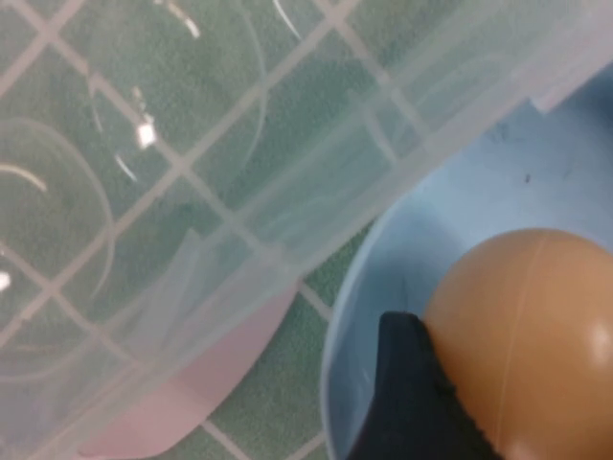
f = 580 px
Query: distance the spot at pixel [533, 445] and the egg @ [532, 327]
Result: 2.0 centimeters
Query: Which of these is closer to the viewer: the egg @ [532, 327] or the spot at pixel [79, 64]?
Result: The egg @ [532, 327]
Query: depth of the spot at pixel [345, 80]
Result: 13.4 centimeters
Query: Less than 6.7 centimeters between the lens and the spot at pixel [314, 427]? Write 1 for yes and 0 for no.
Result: 0
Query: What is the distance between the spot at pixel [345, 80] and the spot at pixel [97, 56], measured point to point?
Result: 5.7 centimeters
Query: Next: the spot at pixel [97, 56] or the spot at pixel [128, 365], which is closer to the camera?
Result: The spot at pixel [97, 56]
